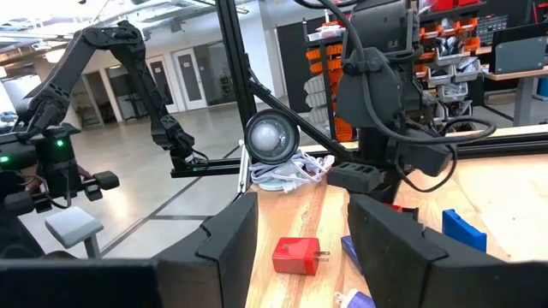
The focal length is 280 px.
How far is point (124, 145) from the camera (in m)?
5.121
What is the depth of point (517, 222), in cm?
37.4
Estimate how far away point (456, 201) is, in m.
0.445
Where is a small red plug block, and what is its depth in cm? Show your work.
Position in the image: (295, 255)
Endpoints: (272, 255), (318, 256)
Apparent size = sqrt((318 - 272)^2 + (256 - 255)^2) = 46 px
Real size: about 6.0 cm
Distance from the camera = focal length * real size / apparent size = 280 * 6.0 / 46 = 36.5 cm
